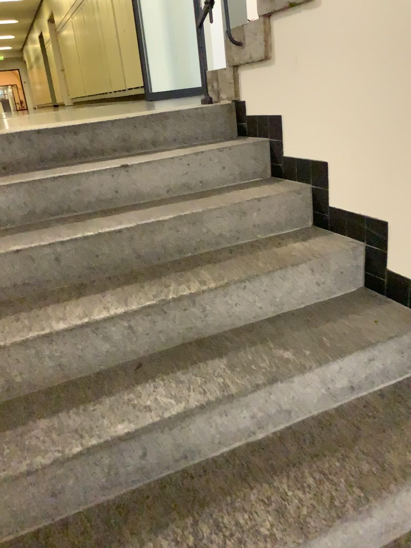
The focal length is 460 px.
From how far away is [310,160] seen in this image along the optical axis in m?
1.73

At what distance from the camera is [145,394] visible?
1177mm

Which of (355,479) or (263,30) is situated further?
(263,30)

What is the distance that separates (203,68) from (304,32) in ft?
2.59

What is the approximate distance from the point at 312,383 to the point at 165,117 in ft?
4.50

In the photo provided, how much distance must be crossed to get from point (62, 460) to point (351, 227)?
3.85 feet

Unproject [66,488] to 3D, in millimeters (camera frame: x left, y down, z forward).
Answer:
(313, 499, 1033)

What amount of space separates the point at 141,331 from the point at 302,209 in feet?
2.72

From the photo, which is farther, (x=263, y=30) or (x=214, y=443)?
(x=263, y=30)

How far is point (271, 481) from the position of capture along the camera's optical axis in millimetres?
1073

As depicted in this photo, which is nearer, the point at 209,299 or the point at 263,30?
the point at 209,299

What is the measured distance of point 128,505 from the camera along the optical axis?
1056 mm

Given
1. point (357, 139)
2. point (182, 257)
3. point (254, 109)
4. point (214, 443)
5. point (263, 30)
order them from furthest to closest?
point (254, 109) → point (263, 30) → point (182, 257) → point (357, 139) → point (214, 443)

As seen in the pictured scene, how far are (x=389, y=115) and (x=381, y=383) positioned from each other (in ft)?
2.57

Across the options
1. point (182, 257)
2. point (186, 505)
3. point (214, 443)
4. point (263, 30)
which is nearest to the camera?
point (186, 505)

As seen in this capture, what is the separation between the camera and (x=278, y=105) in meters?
1.85

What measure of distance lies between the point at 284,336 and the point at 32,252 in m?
0.83

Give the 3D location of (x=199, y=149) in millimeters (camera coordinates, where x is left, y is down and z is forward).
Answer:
(23, -494, 1907)

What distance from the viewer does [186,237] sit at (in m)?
1.62

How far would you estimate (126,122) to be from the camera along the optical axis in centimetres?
204

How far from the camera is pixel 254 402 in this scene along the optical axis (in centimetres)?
118

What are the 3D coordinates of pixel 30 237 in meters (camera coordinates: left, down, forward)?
(0.57, -0.10, 1.49)

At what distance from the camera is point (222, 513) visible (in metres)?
1.01
